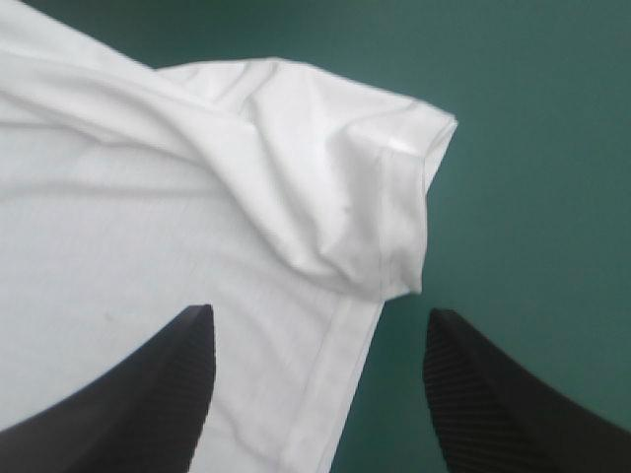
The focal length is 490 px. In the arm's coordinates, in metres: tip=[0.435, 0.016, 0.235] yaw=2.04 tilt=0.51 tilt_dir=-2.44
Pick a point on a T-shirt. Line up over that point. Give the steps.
T-shirt: pixel (149, 227)
Where the gripper would land: (349, 307)
Gap right in the image: about -0.120 m
Gap up in the image: about 0.044 m
Image right, in the arm's axes = (cos(yaw), sin(yaw)) = (cos(2.04), sin(2.04)) = (-0.452, 0.892)
Image up, in the arm's axes = (-sin(yaw), cos(yaw)) = (-0.892, -0.452)
Move = gap right * image right + gap up * image up = -0.120 * (-0.452, 0.892) + 0.044 * (-0.892, -0.452) = (0.015, -0.127) m
New position = tip + move = (0.435, 0.016) + (0.015, -0.127) = (0.450, -0.111) m
Length of the move = sqrt(0.015^2 + (-0.127)^2) = 0.128 m
Lined up before moving (within 0.02 m)? 0.128 >= 0.02, so no
